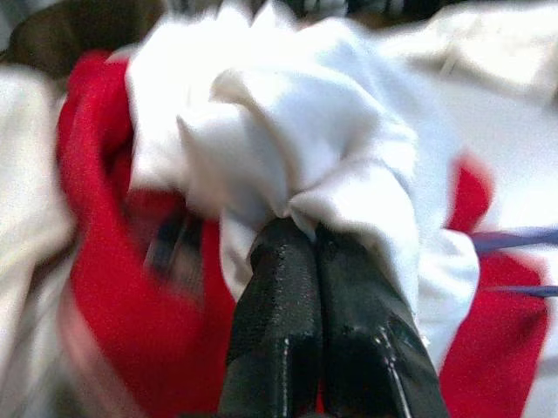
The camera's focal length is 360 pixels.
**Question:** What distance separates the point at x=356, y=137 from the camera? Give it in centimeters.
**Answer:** 8.9 cm

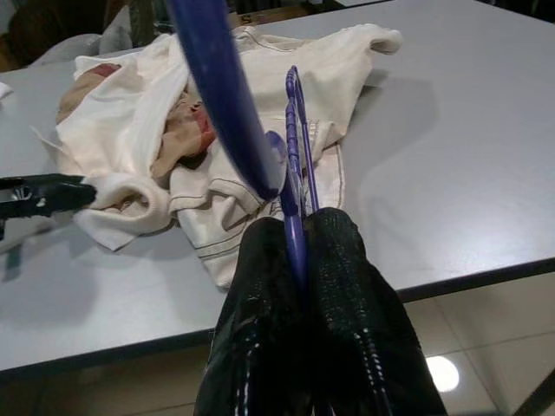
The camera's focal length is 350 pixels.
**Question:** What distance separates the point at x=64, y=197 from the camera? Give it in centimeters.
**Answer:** 27.2 cm

